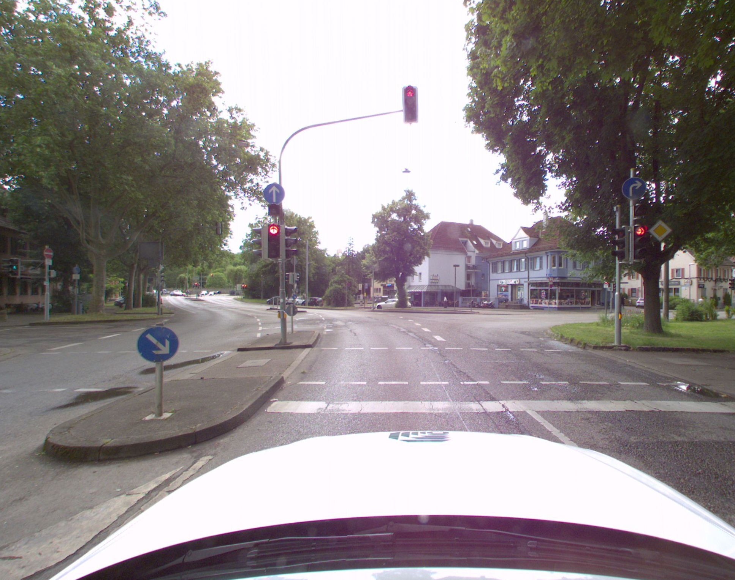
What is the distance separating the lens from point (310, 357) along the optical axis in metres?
8.83

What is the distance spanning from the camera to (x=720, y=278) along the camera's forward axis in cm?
4534

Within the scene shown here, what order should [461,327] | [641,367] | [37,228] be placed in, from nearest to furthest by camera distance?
[641,367]
[461,327]
[37,228]

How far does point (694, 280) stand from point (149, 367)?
6062cm

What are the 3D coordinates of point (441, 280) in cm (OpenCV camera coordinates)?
(1178, -153, 5646)

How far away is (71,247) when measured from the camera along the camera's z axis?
3083 centimetres

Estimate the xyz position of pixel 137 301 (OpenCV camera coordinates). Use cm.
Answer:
(-2375, 125, 4232)

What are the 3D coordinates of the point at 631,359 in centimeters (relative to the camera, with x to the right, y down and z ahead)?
(619, 160, 789)

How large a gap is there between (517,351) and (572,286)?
124ft

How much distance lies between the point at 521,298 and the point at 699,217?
37.0 meters

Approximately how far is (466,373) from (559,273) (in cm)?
3948

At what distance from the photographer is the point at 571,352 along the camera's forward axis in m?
9.31

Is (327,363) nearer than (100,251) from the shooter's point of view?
Yes

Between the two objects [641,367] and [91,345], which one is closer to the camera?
[641,367]

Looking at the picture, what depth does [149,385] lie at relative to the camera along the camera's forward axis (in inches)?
278

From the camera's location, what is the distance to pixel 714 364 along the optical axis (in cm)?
732

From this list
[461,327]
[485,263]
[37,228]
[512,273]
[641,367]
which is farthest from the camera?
[485,263]

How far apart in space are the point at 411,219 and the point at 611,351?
28.1 meters

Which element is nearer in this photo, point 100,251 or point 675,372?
point 675,372

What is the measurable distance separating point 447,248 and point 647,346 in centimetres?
4763

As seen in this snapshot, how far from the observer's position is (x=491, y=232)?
64.1 metres

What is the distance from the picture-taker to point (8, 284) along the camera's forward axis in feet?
107

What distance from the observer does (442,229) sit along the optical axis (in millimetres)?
60615
